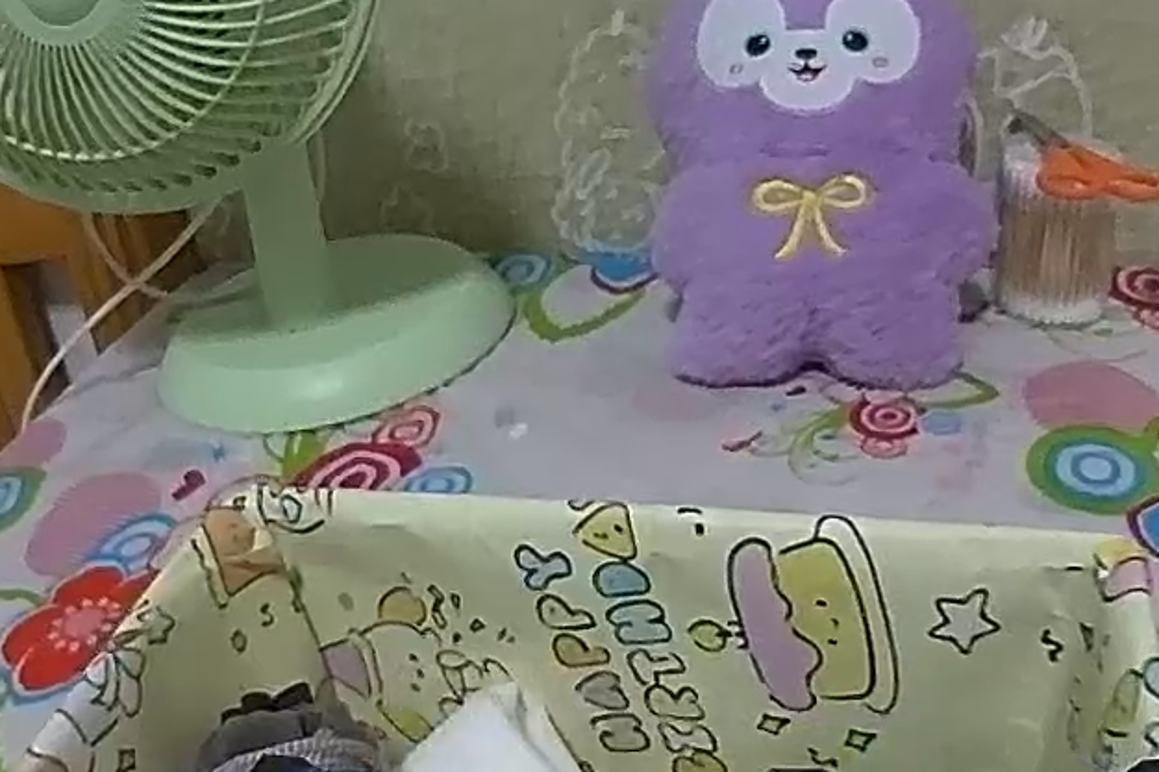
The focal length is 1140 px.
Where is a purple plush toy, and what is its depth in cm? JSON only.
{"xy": [824, 224], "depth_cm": 43.3}
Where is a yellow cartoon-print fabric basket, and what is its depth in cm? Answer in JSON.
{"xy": [980, 676], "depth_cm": 22.8}
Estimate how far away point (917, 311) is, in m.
0.444
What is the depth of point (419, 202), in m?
0.602
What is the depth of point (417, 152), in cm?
58.6
